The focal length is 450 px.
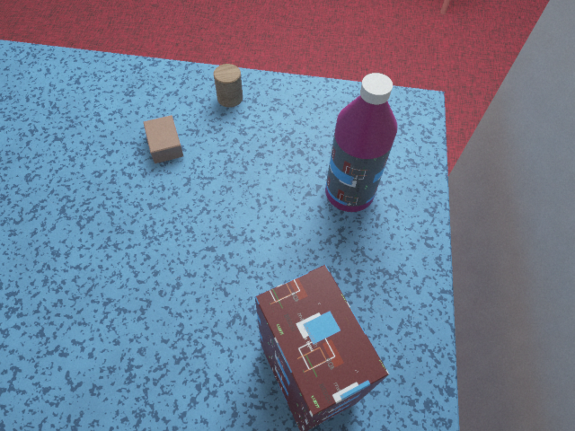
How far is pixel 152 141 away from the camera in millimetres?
607

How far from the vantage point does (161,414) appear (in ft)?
1.514

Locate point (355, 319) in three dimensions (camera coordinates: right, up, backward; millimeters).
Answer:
(53, -81, -350)

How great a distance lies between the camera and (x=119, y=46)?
1.999 meters

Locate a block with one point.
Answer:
[163, 139]

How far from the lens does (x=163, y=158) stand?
0.616m

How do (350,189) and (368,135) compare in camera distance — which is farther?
(350,189)

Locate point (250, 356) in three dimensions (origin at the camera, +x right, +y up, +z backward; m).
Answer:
(-0.041, -0.155, -0.493)

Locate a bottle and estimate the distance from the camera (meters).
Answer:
[361, 145], 0.472 meters

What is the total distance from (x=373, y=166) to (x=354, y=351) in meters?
0.234

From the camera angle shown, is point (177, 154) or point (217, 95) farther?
point (217, 95)

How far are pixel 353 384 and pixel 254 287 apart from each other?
0.748ft

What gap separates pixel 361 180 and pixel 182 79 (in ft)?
1.164

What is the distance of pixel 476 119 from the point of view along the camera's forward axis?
1.820m

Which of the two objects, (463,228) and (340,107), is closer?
(340,107)

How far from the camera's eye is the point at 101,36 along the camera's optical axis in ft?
6.657

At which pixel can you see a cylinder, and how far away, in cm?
[228, 85], 63.7 cm

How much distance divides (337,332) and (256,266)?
0.716 feet

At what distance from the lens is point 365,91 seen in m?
0.436

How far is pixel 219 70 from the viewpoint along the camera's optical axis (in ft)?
2.111

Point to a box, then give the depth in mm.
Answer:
(316, 347), 338 mm
